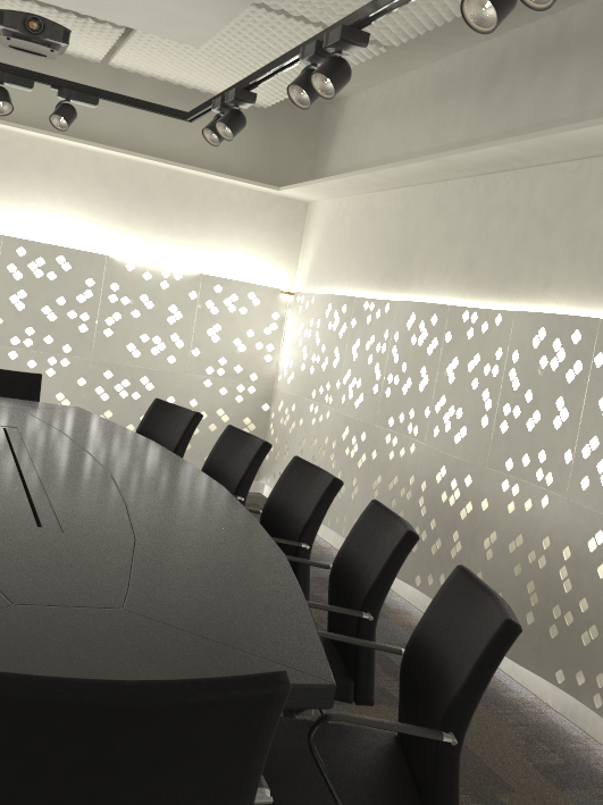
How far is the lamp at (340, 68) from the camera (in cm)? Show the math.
Opposite edges: (355, 26), (319, 95)
True size ≈ 23.1 cm
Size in pixels = √((355 - 319)² + (95 - 26)²) = 78 px
Focal length ≈ 1010 px
Depth = focal length · true size / size in pixels = 1010 · 23.1 / 78 = 299.1 cm
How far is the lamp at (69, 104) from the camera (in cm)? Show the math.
Opposite edges: (73, 90), (61, 132)
True size ≈ 20.1 cm
Size in pixels = √((73 - 61)² + (132 - 90)²) = 44 px
Depth = focal length · true size / size in pixels = 1010 · 20.1 / 44 = 461.4 cm
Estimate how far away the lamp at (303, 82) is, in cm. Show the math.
Opposite edges: (320, 41), (297, 107)
True size ≈ 22.2 cm
Size in pixels = √((320 - 297)² + (107 - 41)²) = 70 px
Depth = focal length · true size / size in pixels = 1010 · 22.2 / 70 = 320.3 cm
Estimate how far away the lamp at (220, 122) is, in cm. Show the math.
Opposite edges: (234, 106), (212, 146)
True size ≈ 19.1 cm
Size in pixels = √((234 - 212)² + (146 - 106)²) = 46 px
Depth = focal length · true size / size in pixels = 1010 · 19.1 / 46 = 419.4 cm
